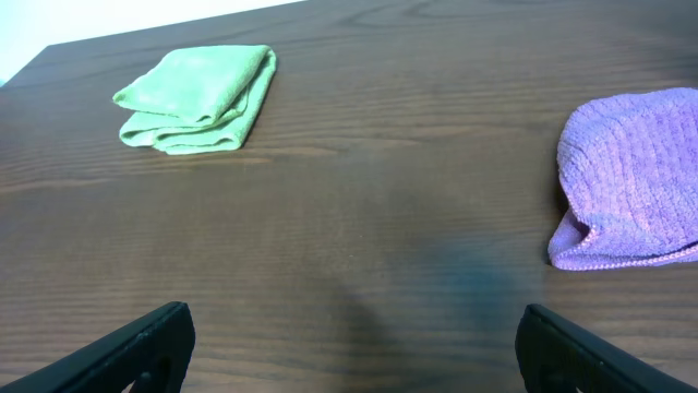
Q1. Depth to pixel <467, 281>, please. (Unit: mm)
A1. 219

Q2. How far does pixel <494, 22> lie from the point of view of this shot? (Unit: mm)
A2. 408

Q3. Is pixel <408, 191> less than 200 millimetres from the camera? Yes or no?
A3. No

